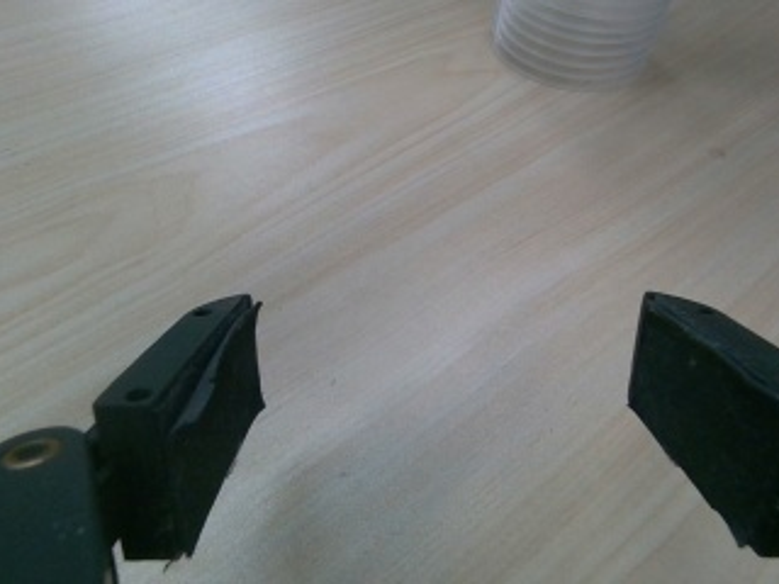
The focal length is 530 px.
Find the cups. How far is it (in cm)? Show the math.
Location: (578, 40)
Edges: (495, 45), (651, 45)
Size in pixels = 651 - 495 = 156 px
True size ≈ 6.3 cm
Depth = focal length · true size / size in pixels = 530 · 6.3 / 156 = 21.4 cm
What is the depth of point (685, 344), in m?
0.083
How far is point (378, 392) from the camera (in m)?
0.143
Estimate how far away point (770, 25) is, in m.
0.264
